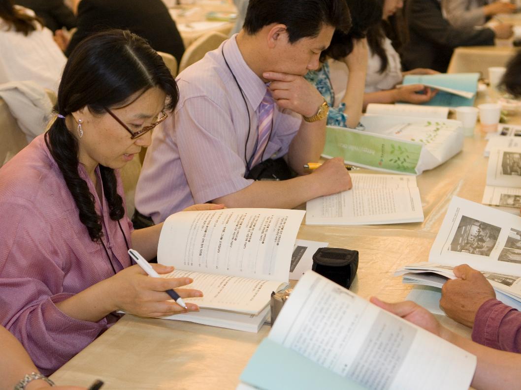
The black-framed glasses at (x=143, y=129) lies at roughly 152 cm from the camera.
